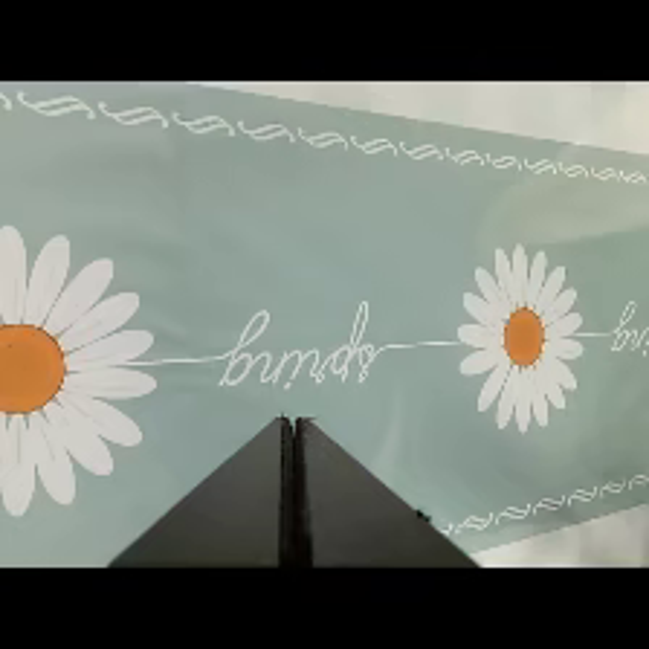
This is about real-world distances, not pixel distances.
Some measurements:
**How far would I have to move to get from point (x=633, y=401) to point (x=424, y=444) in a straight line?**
My estimate is 8.5 inches.

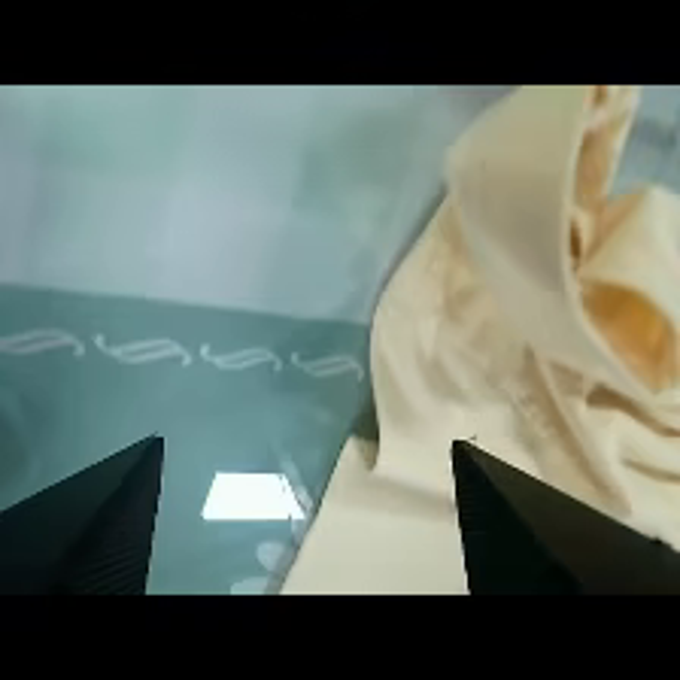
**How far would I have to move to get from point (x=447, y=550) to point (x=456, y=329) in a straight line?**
My estimate is 4.8 inches.

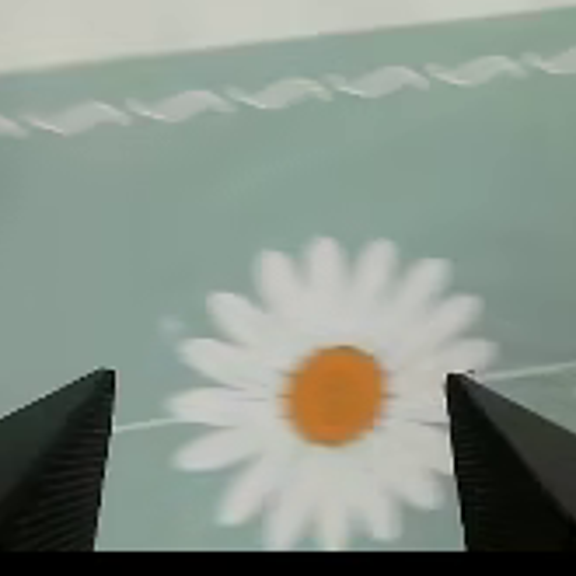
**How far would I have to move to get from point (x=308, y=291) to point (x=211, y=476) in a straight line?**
My estimate is 3.1 inches.

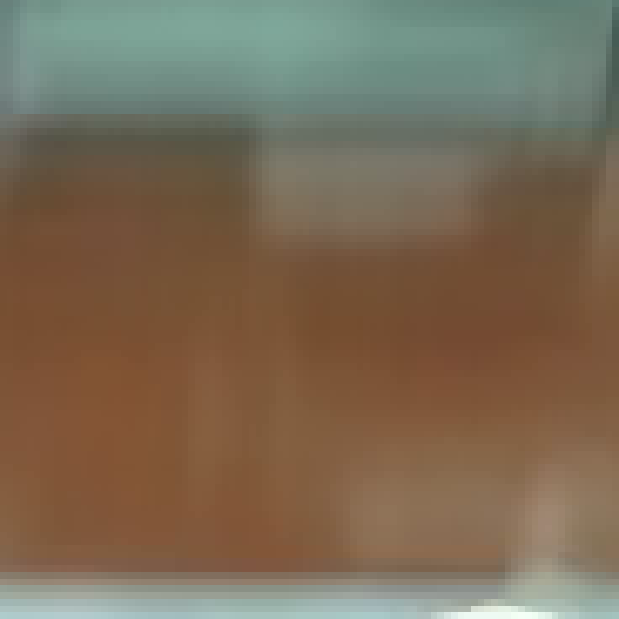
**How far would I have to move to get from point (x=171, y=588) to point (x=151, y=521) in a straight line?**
My estimate is 2.5 inches.

